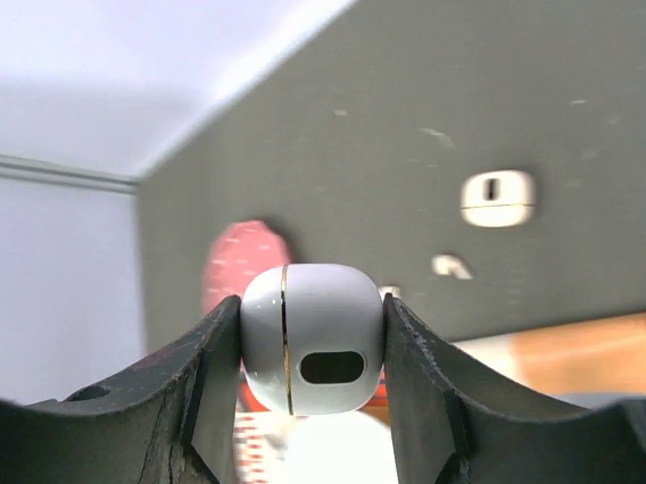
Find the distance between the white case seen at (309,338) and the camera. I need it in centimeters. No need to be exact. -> About 13 cm.
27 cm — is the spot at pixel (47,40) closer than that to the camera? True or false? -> false
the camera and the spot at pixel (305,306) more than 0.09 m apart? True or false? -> true
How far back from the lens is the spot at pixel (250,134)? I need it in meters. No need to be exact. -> I'd say 0.63 m.
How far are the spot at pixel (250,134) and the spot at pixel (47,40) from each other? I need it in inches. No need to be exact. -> Approximately 11 in.
